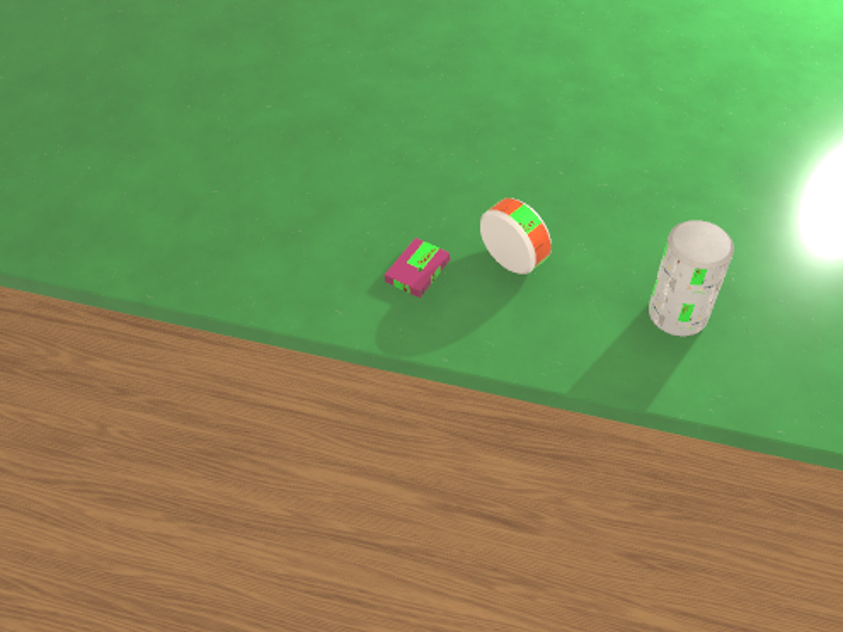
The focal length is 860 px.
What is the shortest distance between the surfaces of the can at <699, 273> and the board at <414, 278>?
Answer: 23.5 cm
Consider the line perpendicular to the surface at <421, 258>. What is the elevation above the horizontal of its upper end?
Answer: 90 degrees
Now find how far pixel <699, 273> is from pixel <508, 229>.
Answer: 21.2 cm
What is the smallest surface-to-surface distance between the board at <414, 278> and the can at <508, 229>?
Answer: 4.1 cm
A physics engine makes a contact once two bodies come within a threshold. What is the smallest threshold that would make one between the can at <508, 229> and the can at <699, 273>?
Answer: 12.0 cm
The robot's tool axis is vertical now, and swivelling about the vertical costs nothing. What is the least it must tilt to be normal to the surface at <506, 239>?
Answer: 90 degrees
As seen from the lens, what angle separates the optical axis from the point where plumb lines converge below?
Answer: 37 degrees
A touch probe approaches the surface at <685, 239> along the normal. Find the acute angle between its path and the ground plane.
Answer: 90 degrees
